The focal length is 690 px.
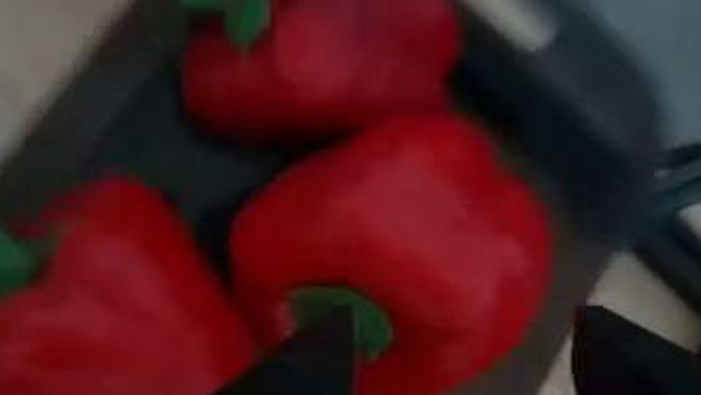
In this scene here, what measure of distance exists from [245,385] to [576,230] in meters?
0.148

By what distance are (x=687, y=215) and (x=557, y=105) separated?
108 millimetres

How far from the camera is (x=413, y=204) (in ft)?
0.537

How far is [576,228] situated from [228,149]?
0.112 metres

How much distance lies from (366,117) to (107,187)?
0.217 ft

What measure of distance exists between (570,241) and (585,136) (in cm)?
3.2

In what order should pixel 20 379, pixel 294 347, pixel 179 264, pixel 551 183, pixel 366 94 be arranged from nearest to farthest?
pixel 294 347 → pixel 20 379 → pixel 179 264 → pixel 366 94 → pixel 551 183

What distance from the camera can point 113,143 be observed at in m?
0.219

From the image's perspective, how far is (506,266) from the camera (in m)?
0.163

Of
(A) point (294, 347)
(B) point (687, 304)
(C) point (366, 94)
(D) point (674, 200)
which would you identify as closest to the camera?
(A) point (294, 347)

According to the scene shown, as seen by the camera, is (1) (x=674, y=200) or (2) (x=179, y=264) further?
(1) (x=674, y=200)

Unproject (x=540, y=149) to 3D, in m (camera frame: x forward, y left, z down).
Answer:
(0.209, -0.059, -0.015)

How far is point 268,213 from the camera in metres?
0.174

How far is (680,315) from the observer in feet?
0.927

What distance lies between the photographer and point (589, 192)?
0.651 ft

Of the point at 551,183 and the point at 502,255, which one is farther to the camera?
the point at 551,183

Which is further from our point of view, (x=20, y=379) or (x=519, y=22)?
(x=519, y=22)

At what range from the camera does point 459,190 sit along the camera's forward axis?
0.168m

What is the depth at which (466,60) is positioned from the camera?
8.17 inches

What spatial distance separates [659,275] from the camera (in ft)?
0.910

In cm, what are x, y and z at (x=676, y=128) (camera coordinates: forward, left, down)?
(129.4, -63.2, -13.4)

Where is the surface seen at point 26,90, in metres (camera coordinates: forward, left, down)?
(0.217, 0.097, -0.032)

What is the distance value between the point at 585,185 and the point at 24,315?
14.8cm
